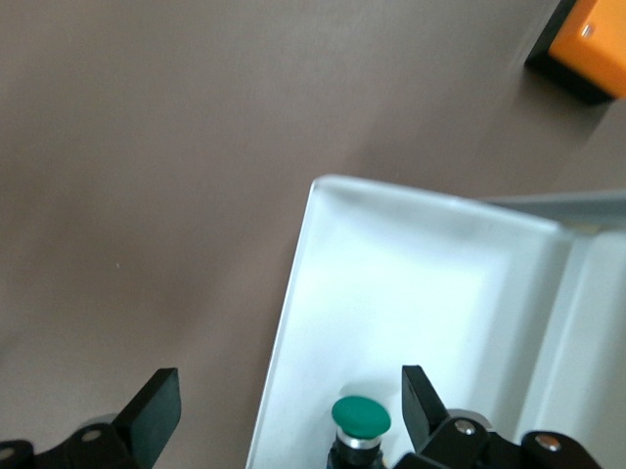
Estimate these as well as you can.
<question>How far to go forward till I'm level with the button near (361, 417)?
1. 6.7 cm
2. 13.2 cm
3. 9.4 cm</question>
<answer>1. 6.7 cm</answer>
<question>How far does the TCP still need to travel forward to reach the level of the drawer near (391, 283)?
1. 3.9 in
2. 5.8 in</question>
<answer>1. 3.9 in</answer>
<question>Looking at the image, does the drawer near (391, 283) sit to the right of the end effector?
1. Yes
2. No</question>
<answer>1. Yes</answer>
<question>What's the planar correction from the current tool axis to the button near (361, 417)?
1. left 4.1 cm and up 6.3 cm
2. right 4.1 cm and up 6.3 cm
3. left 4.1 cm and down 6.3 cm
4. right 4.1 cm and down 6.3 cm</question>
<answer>4. right 4.1 cm and down 6.3 cm</answer>
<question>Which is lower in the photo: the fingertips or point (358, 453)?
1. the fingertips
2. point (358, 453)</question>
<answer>2. point (358, 453)</answer>
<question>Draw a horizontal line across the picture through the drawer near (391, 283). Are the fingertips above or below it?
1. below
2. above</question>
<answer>1. below</answer>
